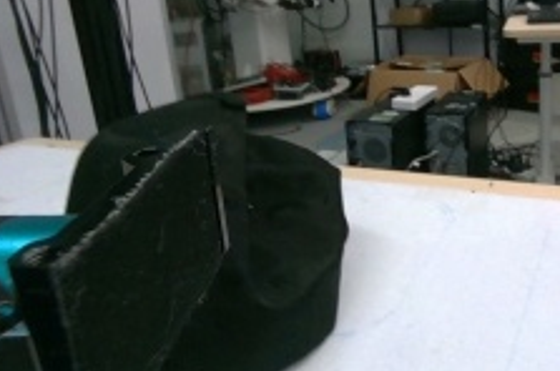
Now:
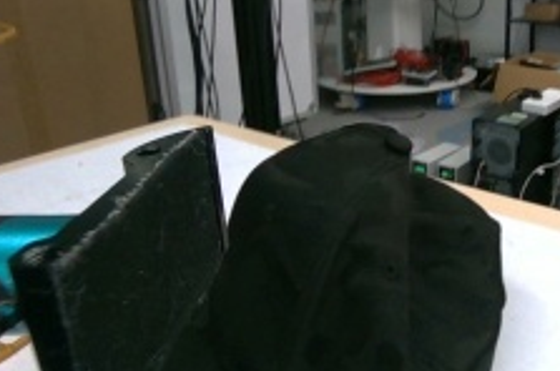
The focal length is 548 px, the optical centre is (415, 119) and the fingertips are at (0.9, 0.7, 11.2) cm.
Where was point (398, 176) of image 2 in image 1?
[233, 128]
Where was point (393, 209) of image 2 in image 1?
[227, 153]
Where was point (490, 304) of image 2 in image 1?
[333, 234]
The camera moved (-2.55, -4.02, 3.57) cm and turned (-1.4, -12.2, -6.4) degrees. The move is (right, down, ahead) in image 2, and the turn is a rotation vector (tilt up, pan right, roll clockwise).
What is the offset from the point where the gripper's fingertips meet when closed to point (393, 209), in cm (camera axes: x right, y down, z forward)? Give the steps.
In image 1: (227, 153)
Lens distortion: small
With the camera's turn undone = (227, 153) rotated by (1.4, 12.2, 6.4) degrees = (348, 124)
Parallax in y = 124 - 209 = -85 px
Pixels from centre = 124 - 119 = 5 px
Depth = (focal length · move down - pixels from centre · move ahead) / parallax = (548 · (-4.02) - 5 · 3.57) / (-85) = (-2202.96 - 17.85) / (-85) = -2220.81 / (-85) = 26.1 cm
Right of the camera = (x - centre x) · depth / focal length = (393 - 415) · 26.1 / 548 = -1.0 cm
Down from the camera = (y - centre y) · depth / focal length = (209 - 119) · 26.1 / 548 = 4.3 cm
Offset = (right, down, depth) - fingertips = (-1.0, 4.3, 26.1) - (0.9, 0.7, 11.2) = (-1.9, 3.6, 14.9) cm
Between the fingers? no
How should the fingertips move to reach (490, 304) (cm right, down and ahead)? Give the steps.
In image 1: (333, 234)
Lens distortion: small
With the camera's turn undone = (333, 234) rotated by (1.4, 12.2, 6.4) degrees = (439, 216)
Parallax in y = 216 - 304 = -88 px
Pixels from centre = 216 - 119 = 97 px
Depth = (focal length · move down - pixels from centre · move ahead) / parallax = (548 · (-4.02) - 97 · 3.57) / (-88) = (-2202.96 - 346.29) / (-88) = -2549.25 / (-88) = 29.0 cm
Right of the camera = (x - centre x) · depth / focal length = (490 - 415) · 29.0 / 548 = 4.0 cm
Down from the camera = (y - centre y) · depth / focal length = (304 - 119) · 29.0 / 548 = 9.8 cm
Offset = (right, down, depth) - fingertips = (4.0, 9.8, 29.0) - (0.9, 0.7, 11.2) = (3.1, 9.1, 17.8) cm
Between the fingers? no
